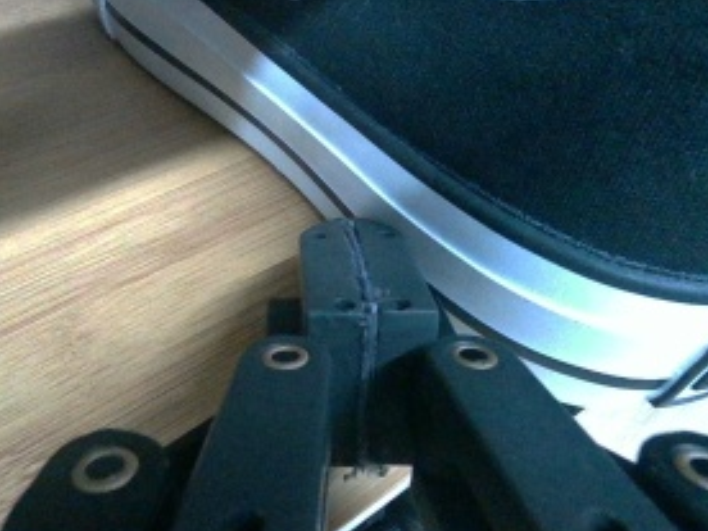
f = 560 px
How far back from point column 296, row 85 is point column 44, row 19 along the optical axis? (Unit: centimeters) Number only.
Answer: 5.5
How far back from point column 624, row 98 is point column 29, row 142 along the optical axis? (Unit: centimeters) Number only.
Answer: 5.3
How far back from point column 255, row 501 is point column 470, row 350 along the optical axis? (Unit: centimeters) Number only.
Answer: 2.4
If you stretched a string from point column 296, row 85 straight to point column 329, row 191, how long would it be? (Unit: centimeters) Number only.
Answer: 2.2
